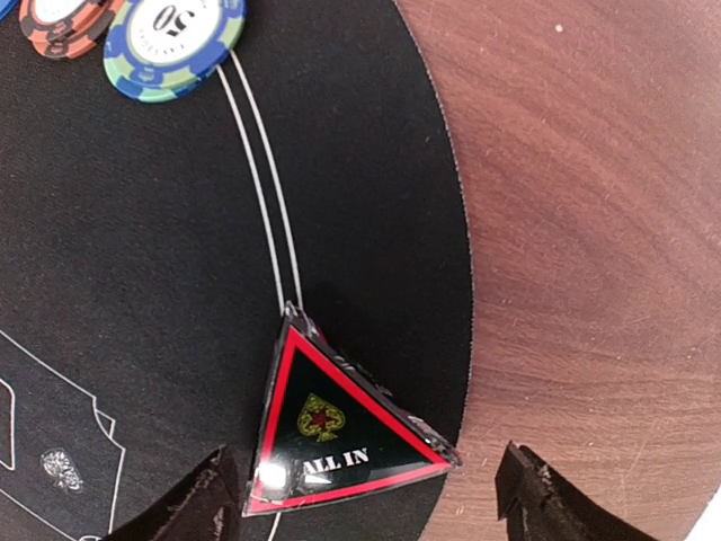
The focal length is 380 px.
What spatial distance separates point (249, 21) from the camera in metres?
0.087

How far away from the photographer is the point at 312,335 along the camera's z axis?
0.091 metres

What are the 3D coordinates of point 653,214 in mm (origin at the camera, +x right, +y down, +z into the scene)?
(103, -19, 109)

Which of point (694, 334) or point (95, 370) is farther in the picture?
point (694, 334)

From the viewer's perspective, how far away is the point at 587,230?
106mm

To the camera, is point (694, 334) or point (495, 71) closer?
point (495, 71)

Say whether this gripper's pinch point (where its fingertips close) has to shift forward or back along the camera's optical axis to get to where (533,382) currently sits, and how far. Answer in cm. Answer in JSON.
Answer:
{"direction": "forward", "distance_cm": 1.9}

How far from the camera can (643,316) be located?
11.3 centimetres

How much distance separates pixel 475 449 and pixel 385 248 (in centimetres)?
7.2

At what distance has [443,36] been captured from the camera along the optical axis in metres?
0.095

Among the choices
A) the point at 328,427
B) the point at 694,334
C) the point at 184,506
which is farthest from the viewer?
the point at 694,334

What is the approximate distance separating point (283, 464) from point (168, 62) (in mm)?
111

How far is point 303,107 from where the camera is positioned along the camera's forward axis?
9.2cm

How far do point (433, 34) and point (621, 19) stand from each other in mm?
80

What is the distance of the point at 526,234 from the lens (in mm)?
104

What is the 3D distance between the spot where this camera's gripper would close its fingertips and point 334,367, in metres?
0.032

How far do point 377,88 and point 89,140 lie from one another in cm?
8.4

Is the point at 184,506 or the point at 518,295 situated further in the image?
the point at 518,295

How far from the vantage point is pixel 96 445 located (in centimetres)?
9.7

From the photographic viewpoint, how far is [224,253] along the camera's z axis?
0.095m

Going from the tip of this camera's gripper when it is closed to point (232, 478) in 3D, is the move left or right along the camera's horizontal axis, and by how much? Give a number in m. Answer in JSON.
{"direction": "left", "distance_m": 0.037}

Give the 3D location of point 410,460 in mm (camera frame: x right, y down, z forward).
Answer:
(12, 53, 96)

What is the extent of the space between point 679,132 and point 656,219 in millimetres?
39

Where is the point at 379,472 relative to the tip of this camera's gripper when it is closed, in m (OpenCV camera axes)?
(0.002, 0.002, 0.003)

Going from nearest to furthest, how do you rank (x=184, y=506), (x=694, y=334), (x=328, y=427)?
(x=184, y=506), (x=328, y=427), (x=694, y=334)

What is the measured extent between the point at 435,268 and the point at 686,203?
0.357ft

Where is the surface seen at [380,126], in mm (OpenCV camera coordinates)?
(4, -36, 95)
